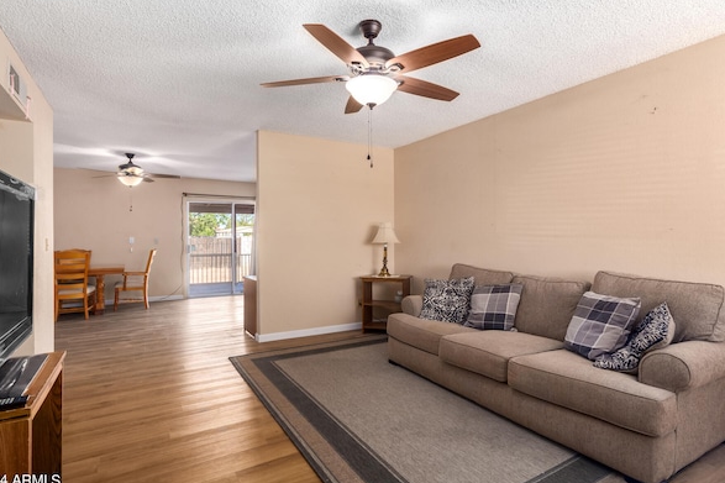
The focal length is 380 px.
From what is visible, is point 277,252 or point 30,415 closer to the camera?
point 30,415

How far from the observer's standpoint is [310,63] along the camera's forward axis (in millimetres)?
2659

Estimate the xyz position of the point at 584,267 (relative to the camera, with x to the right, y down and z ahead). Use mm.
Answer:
(1765, 205, 3008)

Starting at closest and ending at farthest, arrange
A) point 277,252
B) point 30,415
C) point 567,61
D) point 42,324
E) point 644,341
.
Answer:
point 30,415 → point 644,341 → point 567,61 → point 42,324 → point 277,252

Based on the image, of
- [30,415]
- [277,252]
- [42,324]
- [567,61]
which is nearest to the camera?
[30,415]

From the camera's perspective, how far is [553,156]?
3228 mm

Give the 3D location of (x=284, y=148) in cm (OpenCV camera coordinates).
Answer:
(-91, -108, 449)

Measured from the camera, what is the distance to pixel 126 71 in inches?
111

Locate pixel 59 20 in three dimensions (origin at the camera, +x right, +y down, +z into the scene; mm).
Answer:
(-1692, -1238, 2172)

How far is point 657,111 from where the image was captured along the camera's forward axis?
102 inches

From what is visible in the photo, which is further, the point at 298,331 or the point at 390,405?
the point at 298,331

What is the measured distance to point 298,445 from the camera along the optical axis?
2.18 meters

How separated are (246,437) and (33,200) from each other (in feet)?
5.66

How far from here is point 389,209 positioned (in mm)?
5235

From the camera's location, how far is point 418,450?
6.90ft

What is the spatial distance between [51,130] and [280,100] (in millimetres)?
2236

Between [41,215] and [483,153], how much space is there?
4008mm

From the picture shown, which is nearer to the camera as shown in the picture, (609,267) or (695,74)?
(695,74)

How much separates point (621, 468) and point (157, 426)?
8.50ft

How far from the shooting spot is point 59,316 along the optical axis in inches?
224

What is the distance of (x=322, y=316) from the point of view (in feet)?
15.6

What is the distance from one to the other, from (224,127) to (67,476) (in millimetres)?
3370

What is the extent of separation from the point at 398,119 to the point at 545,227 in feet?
5.85
